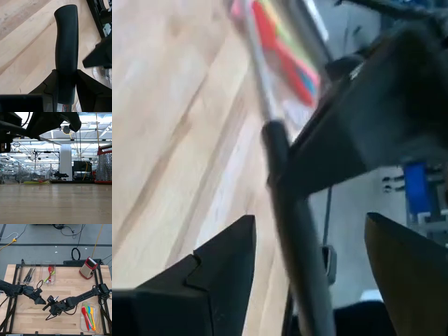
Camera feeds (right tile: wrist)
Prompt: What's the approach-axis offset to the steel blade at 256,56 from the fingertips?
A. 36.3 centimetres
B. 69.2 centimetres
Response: A. 36.3 centimetres

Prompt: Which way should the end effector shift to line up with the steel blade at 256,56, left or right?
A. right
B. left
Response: B. left

